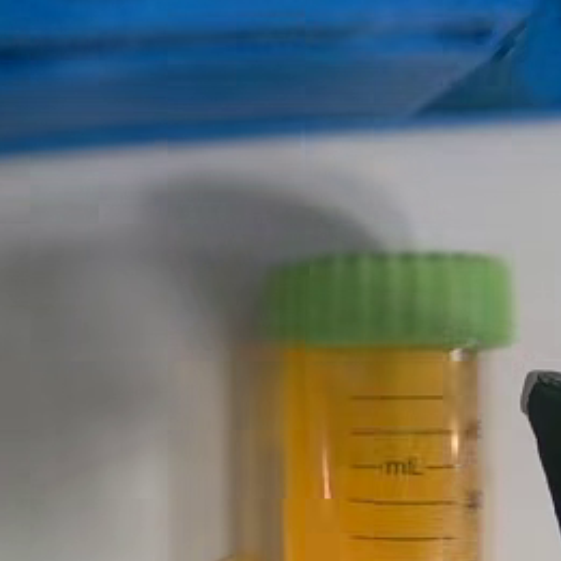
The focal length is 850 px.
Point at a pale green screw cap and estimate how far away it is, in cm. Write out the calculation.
Pixel: (422, 299)
Edge pixels: (265, 300), (512, 300)
Apparent span = 512 - 265 = 247 px
True span ≈ 3.5 cm
Depth = focal length × true span / apparent span = 850 × 3.5 / 247 = 12.0 cm
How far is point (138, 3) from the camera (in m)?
0.094
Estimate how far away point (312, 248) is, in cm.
13.8
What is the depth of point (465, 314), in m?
0.115
